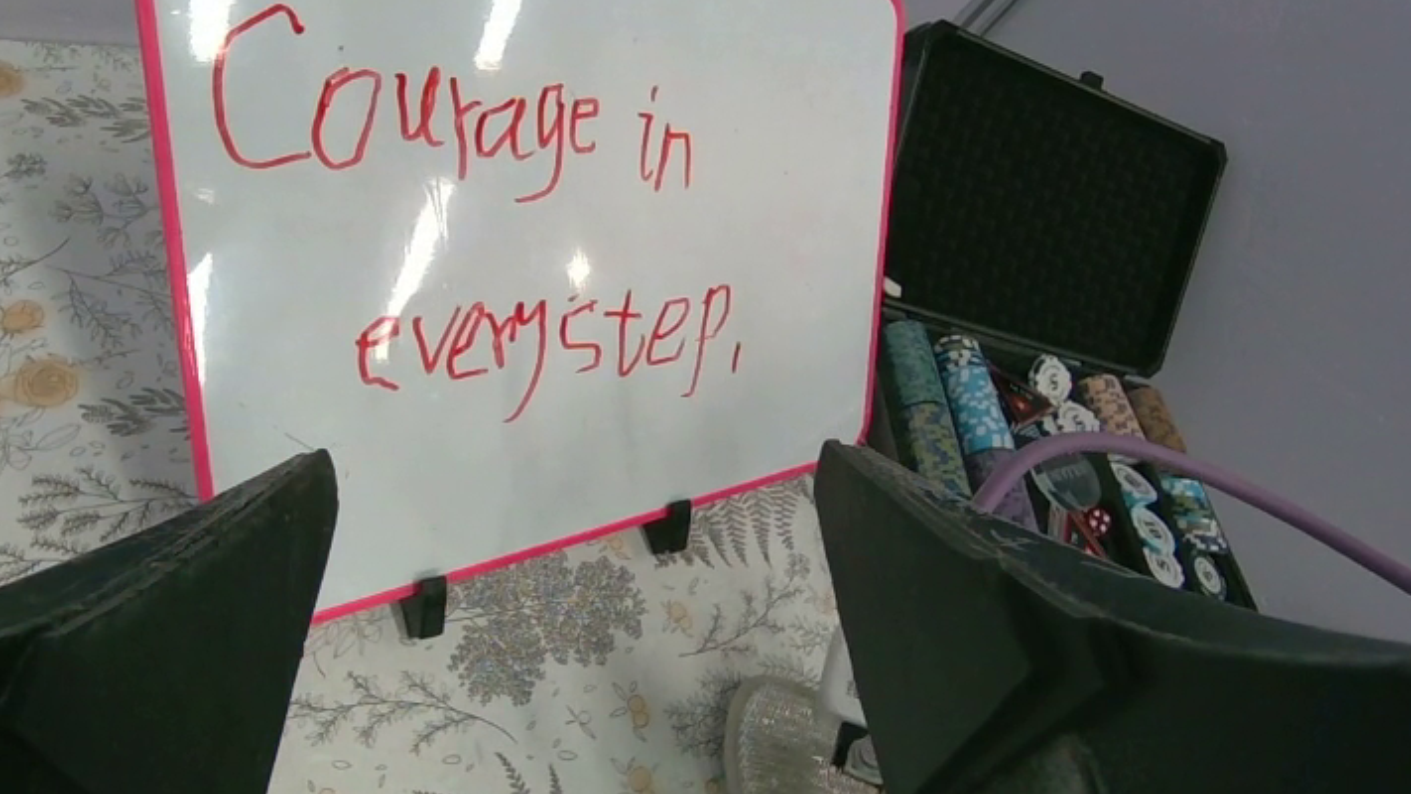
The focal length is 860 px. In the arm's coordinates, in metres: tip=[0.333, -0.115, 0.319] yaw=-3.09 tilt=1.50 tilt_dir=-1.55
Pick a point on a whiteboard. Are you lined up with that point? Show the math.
Whiteboard: at (776, 110)
Where the gripper would land if lowered straight down: (308, 767)
Error right in the image ≈ 0.167 m
Error up in the image ≈ 0.318 m
Image right, in the arm's axes = (cos(yaw), sin(yaw)) = (cos(-3.09), sin(-3.09)) = (-0.999, -0.052)
Image up, in the arm's axes = (-sin(yaw), cos(yaw)) = (0.052, -0.999)
Move = error right × image right + error up × image up = 0.167 × (-0.999, -0.052) + 0.318 × (0.052, -0.999) = (-0.150, -0.326) m
New position = tip + move = (0.333, -0.115) + (-0.150, -0.326) = (0.183, -0.441) m
Distance to move = √((-0.150)² + (-0.326)²) = 0.359 m
Lined up (within 0.02 m)? 0.359 ≥ 0.02, so no
